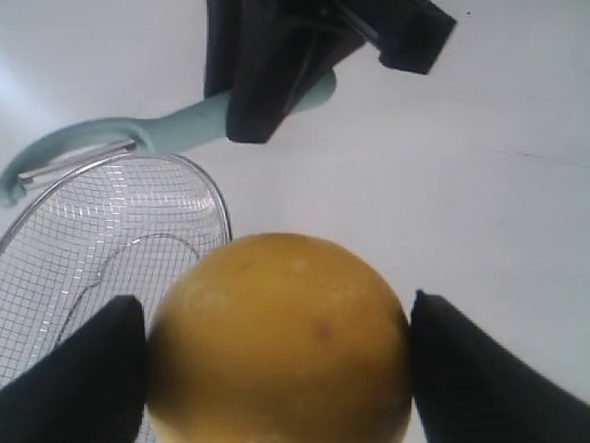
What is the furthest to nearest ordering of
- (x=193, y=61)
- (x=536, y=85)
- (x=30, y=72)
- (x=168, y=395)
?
(x=30, y=72) > (x=193, y=61) > (x=536, y=85) > (x=168, y=395)

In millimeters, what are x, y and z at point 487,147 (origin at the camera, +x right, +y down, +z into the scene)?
(138, -54, 411)

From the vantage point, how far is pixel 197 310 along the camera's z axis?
11.1 cm

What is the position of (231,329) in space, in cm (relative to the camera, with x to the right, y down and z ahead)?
(-1.2, 2.0, 10.6)

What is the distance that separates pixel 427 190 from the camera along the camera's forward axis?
1.345 ft

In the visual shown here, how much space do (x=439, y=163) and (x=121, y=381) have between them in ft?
1.154

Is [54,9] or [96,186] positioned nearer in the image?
[96,186]

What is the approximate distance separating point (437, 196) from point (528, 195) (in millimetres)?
58

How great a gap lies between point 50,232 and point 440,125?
0.313m

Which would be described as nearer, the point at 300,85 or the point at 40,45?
the point at 300,85

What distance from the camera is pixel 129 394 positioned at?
0.106 meters

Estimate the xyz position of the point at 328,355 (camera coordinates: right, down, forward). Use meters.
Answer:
(0.006, 0.024, 0.104)

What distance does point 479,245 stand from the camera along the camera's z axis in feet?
1.239

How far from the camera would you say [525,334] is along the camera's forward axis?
34.4 cm

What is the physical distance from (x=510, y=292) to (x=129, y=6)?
499mm

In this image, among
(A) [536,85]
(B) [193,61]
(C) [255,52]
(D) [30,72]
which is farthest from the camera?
(D) [30,72]

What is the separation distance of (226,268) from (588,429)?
67 millimetres

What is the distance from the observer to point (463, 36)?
1.539ft

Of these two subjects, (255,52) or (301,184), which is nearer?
(255,52)

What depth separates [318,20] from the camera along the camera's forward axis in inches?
6.88

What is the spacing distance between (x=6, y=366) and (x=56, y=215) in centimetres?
11.5

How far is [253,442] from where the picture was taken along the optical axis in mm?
103

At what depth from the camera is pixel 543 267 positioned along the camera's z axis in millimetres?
359
